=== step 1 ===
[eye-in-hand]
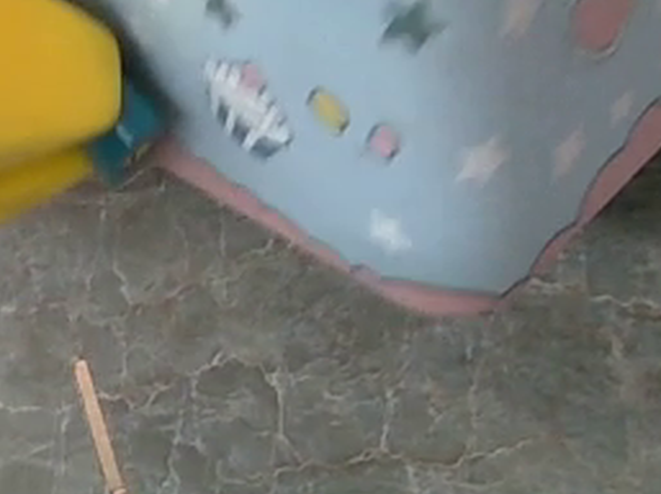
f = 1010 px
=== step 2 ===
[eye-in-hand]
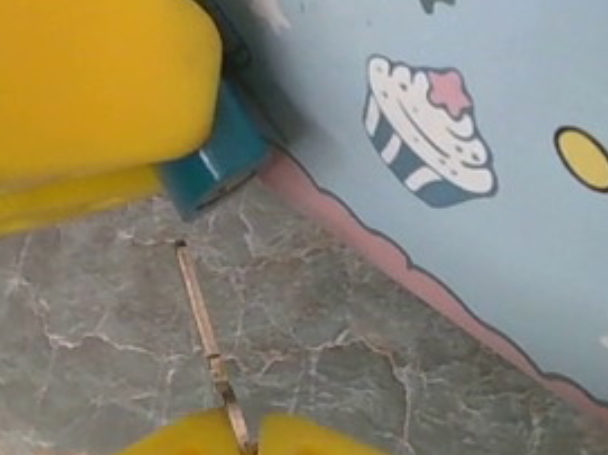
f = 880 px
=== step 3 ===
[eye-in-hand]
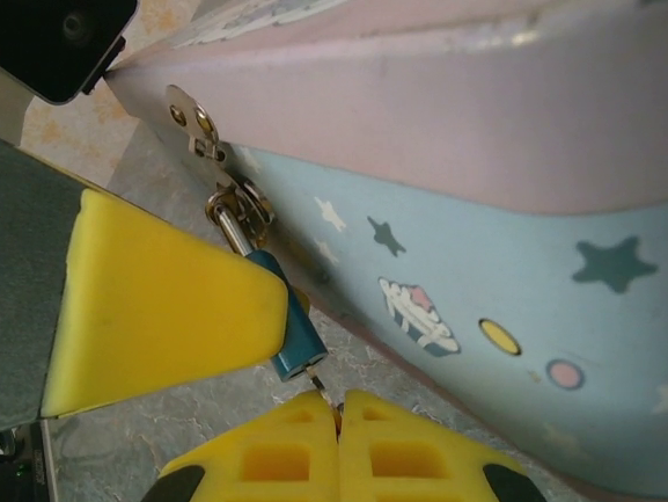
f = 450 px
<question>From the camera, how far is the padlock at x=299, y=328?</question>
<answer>about 9.0 centimeters</answer>
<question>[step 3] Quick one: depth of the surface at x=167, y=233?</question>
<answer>about 7.6 centimeters</answer>
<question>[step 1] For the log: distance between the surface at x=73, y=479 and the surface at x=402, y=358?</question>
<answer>about 8.4 centimeters</answer>
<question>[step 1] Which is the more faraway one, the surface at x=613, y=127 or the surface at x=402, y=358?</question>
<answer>the surface at x=402, y=358</answer>
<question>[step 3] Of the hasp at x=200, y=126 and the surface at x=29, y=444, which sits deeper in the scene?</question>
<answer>the surface at x=29, y=444</answer>
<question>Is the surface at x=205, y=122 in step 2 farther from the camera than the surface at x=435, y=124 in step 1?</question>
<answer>no</answer>
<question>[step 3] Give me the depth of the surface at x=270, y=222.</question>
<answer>about 10.3 centimeters</answer>
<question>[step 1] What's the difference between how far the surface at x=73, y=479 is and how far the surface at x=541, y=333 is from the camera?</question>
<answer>about 3.4 centimeters</answer>
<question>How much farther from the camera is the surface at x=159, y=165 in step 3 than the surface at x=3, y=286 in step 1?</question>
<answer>22.1 centimeters</answer>
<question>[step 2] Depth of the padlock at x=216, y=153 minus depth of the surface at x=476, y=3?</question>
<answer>about 2.2 centimeters</answer>
